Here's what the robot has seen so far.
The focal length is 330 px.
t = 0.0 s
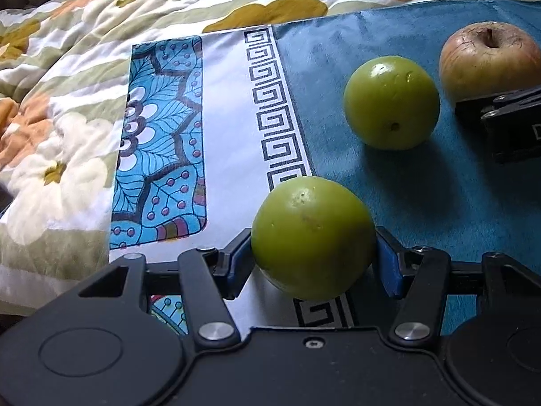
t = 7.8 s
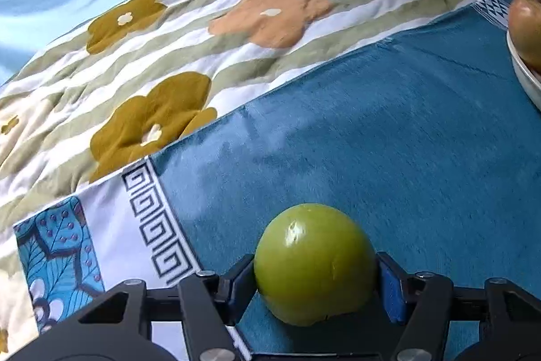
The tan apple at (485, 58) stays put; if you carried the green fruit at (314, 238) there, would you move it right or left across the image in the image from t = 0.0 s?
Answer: right
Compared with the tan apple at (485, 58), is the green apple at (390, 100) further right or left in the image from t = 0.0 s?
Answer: left
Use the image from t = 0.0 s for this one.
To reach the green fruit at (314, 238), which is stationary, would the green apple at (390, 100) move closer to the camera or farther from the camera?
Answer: closer
